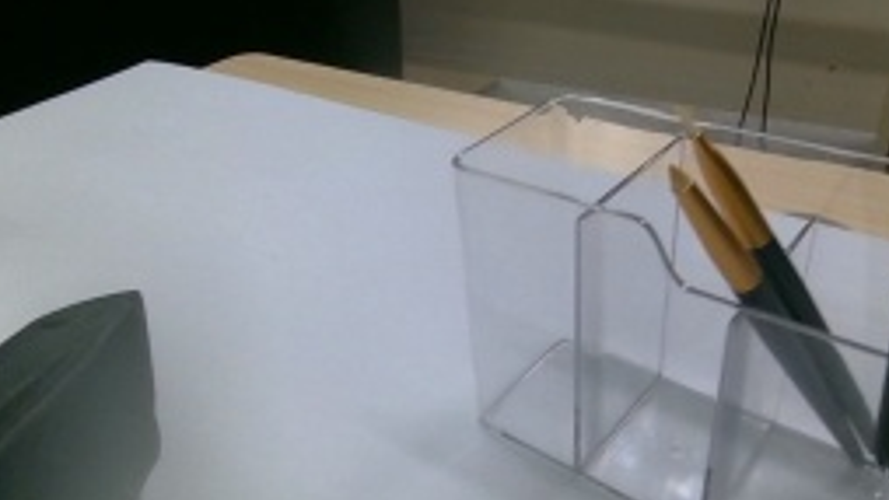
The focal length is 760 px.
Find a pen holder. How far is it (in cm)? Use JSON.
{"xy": [642, 382], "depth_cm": 20.3}
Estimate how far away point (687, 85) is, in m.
1.559
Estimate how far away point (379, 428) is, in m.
0.268
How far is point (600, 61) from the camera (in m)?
1.652
